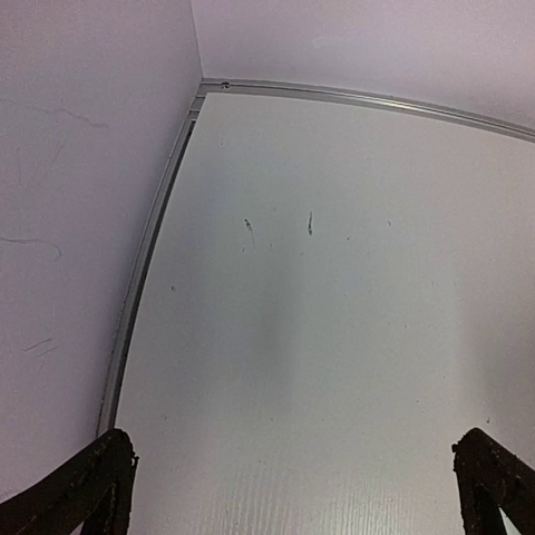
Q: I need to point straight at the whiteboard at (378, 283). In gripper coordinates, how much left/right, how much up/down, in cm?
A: 7.6 cm right, 8.8 cm down
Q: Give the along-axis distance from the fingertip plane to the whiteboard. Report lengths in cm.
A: 25.4 cm
